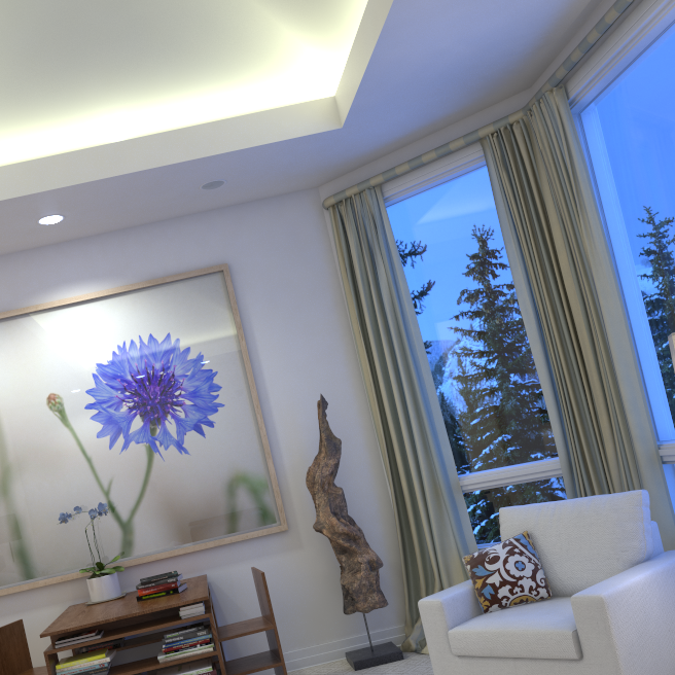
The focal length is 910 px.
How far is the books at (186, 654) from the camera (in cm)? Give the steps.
Edges: (157, 659), (214, 647)
Physical size: about 25.7 cm
Size in the image = sqrt((214 - 157)^2 + (659 - 647)^2) = 58 px
Distance = focal length * physical size / size in the image = 910 * 25.7 / 58 = 403.2 cm
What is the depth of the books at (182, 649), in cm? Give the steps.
Edges: (157, 655), (213, 643)
Physical size: about 25.4 cm
Size in the image = sqrt((213 - 157)^2 + (655 - 643)^2) = 57 px
Distance = focal length * physical size / size in the image = 910 * 25.4 / 57 = 405.5 cm
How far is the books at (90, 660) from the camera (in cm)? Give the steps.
Edges: (55, 667), (116, 652)
Physical size: about 27.7 cm
Size in the image = sqrt((116 - 55)^2 + (667 - 652)^2) = 63 px
Distance = focal length * physical size / size in the image = 910 * 27.7 / 63 = 400.1 cm
